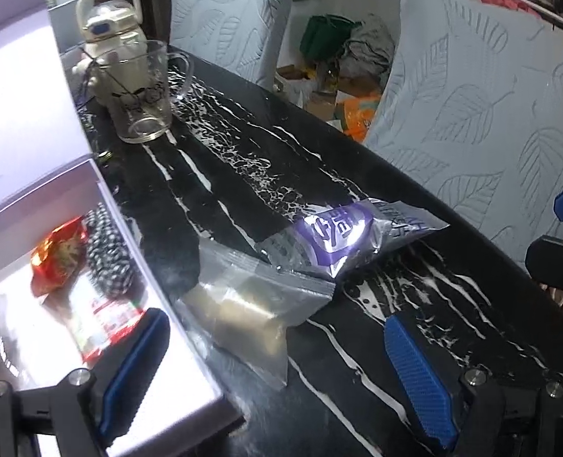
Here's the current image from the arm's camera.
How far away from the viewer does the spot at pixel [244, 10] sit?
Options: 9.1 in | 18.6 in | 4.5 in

18.6 in

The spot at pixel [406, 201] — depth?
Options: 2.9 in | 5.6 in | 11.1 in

11.1 in

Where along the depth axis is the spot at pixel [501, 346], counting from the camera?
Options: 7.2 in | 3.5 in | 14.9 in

7.2 in

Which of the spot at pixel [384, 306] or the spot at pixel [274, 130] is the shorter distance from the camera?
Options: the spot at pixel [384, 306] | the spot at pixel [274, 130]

the spot at pixel [384, 306]

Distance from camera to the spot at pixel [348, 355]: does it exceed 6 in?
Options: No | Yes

Yes

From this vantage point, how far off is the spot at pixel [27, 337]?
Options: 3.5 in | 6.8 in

6.8 in

